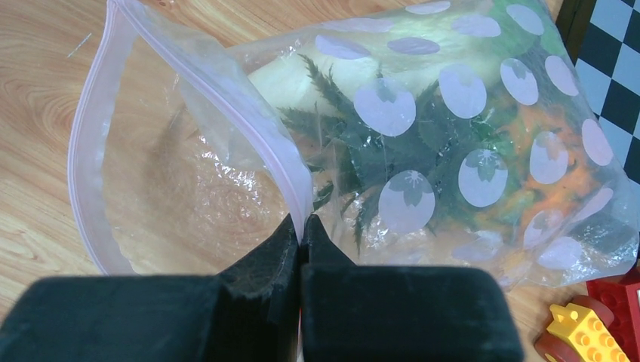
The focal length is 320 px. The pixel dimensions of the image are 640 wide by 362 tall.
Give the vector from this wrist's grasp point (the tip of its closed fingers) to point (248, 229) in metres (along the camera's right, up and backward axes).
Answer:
(-0.042, -0.018, -0.080)

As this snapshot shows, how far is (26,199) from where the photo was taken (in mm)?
202

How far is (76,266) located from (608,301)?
1.330ft

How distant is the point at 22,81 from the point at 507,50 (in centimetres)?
29.4

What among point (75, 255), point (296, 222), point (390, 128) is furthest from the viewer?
point (75, 255)

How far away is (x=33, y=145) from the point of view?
0.673ft

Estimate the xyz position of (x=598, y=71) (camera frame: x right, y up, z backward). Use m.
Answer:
(0.232, 0.089, -0.263)

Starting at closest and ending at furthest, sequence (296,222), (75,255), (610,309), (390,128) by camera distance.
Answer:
(296,222)
(390,128)
(75,255)
(610,309)

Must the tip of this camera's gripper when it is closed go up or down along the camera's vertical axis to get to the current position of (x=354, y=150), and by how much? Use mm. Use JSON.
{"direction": "up", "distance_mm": 31}

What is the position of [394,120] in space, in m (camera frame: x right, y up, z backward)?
(0.036, 0.027, -0.151)

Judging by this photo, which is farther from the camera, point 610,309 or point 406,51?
point 610,309

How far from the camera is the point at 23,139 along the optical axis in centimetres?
20.4

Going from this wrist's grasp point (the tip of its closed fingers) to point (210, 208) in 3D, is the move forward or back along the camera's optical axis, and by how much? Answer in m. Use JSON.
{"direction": "forward", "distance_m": 0.075}

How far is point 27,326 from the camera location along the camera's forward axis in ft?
0.101

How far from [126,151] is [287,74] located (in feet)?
0.426

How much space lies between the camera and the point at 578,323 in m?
0.247

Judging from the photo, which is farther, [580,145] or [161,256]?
[161,256]

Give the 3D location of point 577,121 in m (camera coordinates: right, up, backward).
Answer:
(0.144, 0.032, -0.177)

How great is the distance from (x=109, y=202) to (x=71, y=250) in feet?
0.120

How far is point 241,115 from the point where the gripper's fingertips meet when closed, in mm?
55

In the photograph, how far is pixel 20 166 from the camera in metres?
0.203

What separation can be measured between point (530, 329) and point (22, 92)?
0.418 meters

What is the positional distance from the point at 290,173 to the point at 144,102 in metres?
0.159

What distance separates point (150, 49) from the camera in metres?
0.227

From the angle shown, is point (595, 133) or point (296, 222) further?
point (595, 133)

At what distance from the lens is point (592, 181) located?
0.178 meters

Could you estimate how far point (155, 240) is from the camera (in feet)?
0.706
